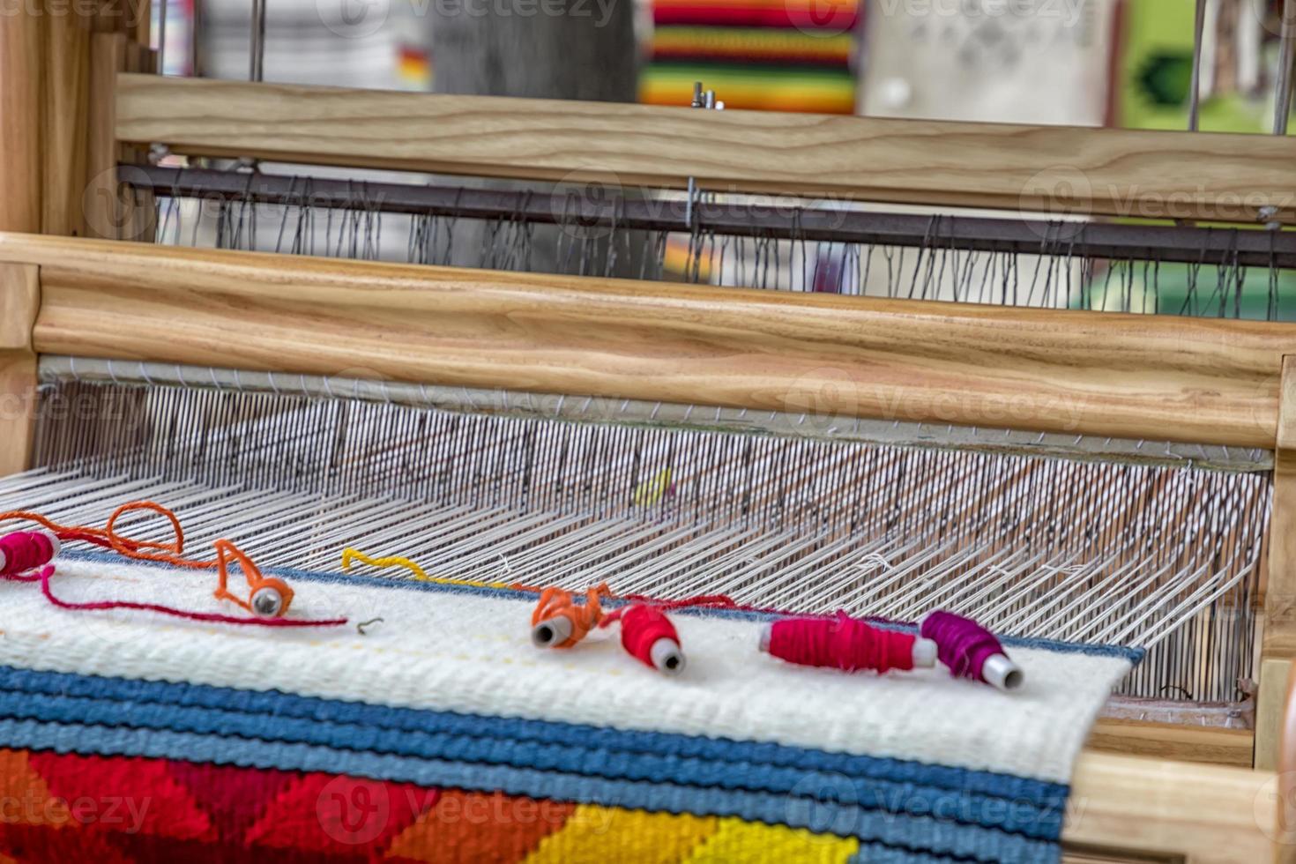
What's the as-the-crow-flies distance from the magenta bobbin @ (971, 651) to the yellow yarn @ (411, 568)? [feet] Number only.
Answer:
1.4
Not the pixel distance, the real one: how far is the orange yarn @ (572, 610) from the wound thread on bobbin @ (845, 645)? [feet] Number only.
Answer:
0.5
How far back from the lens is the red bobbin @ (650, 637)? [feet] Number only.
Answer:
4.1
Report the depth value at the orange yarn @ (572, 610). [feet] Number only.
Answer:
4.1
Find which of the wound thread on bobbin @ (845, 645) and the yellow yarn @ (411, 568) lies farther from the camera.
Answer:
yellow yarn
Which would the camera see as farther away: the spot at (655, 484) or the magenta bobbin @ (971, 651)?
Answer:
spot at (655, 484)
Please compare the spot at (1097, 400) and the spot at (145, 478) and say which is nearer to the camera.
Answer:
spot at (1097, 400)
